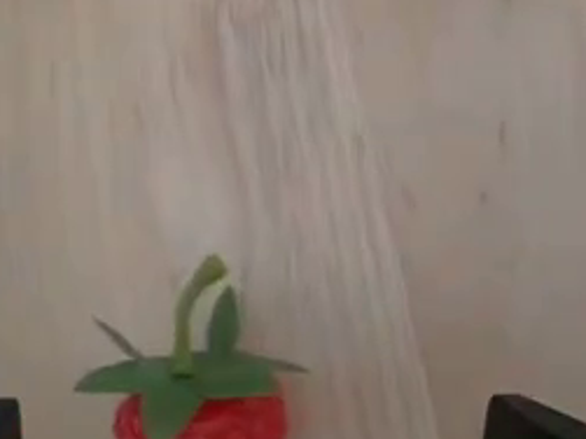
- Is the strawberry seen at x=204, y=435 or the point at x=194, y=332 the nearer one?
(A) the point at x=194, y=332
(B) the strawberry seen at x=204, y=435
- (B)
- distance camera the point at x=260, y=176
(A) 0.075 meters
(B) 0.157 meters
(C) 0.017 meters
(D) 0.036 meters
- (B)
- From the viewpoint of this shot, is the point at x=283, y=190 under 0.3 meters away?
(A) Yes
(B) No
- (A)
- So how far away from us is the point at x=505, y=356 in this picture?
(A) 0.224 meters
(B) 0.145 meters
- (B)
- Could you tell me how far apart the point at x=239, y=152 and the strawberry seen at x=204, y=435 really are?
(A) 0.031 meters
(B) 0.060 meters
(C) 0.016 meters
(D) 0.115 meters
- (B)
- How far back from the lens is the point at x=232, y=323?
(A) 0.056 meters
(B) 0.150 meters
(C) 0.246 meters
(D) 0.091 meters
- (B)
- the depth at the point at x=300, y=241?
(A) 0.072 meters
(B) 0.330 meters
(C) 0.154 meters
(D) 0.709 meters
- (C)
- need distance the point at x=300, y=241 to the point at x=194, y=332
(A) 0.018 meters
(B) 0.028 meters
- (B)
